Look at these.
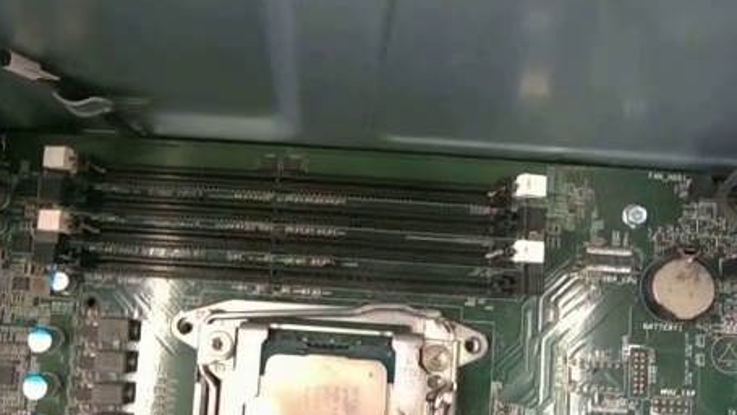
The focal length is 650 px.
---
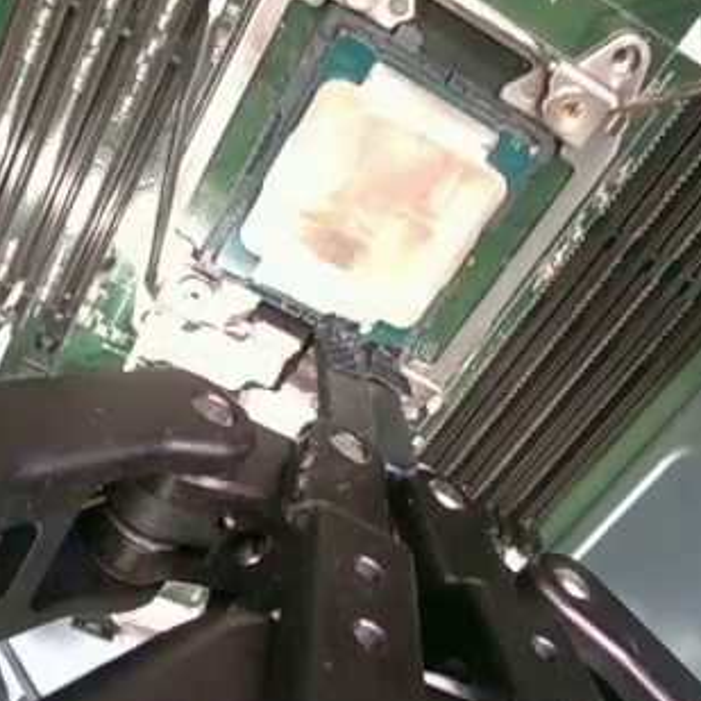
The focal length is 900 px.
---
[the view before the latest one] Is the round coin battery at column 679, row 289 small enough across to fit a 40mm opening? yes
